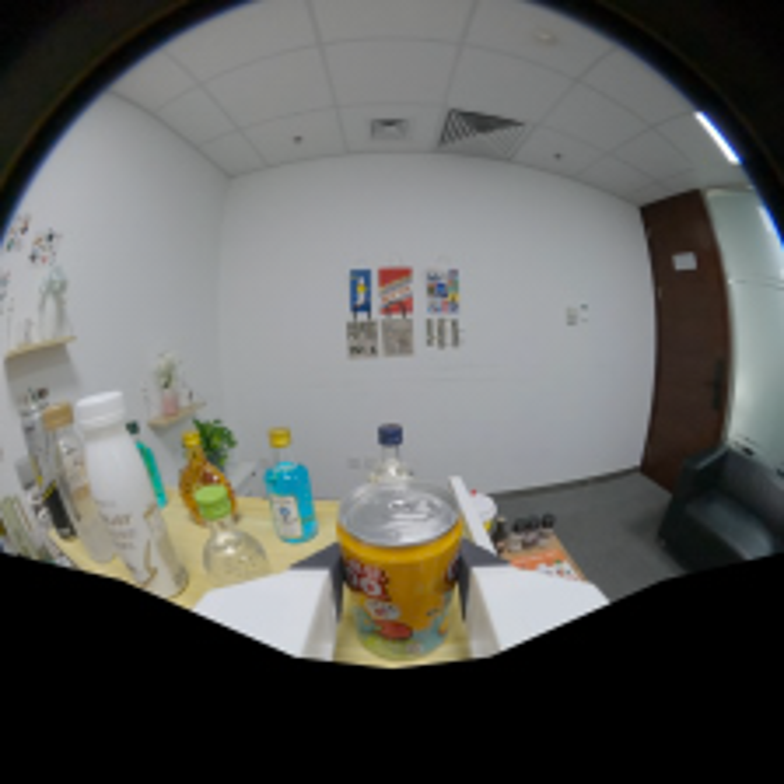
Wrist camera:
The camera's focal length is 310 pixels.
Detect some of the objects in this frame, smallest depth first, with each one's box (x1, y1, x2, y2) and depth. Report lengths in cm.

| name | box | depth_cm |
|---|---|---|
| clear glass bottle | [196, 486, 270, 588] | 12.5 |
| blue liquid bottle | [266, 427, 318, 542] | 22.0 |
| amber liquid bottle | [178, 430, 238, 525] | 22.8 |
| green potted plant | [192, 416, 238, 469] | 129.7 |
| colorful wall poster | [350, 270, 371, 318] | 181.2 |
| colorful wall poster | [378, 266, 413, 315] | 182.2 |
| colorful wall poster | [427, 270, 458, 315] | 183.1 |
| colorful wall poster | [346, 318, 378, 360] | 188.1 |

